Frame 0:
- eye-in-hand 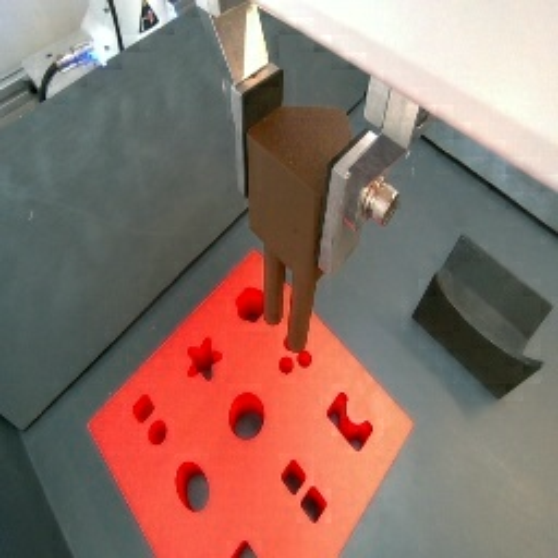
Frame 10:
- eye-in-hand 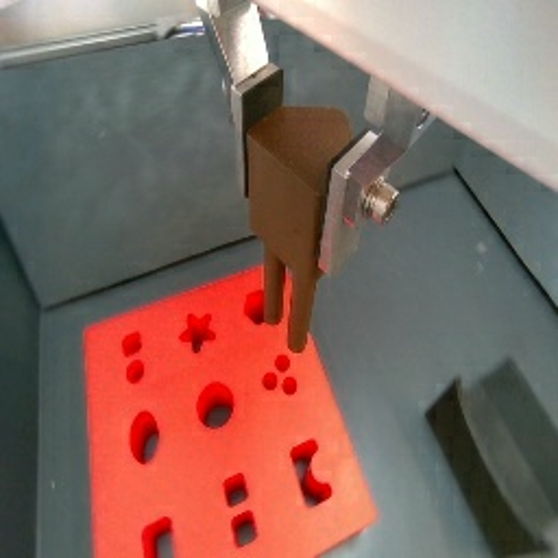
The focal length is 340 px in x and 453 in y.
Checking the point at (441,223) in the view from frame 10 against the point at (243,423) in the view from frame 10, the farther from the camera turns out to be the point at (441,223) in the view from frame 10.
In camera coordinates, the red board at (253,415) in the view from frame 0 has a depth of 0.374 meters.
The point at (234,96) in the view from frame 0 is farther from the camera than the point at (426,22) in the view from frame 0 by 0.065 meters.
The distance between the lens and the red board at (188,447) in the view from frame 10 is 0.313 meters.
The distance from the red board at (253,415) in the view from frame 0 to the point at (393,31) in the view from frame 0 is 0.341 meters.
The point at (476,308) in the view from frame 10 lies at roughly 0.452 meters from the camera.
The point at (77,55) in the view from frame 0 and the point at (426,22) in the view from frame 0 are 0.647 meters apart.
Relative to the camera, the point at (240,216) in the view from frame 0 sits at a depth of 0.507 meters.
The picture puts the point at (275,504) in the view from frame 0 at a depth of 0.305 meters.
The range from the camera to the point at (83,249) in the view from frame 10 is 0.425 meters.
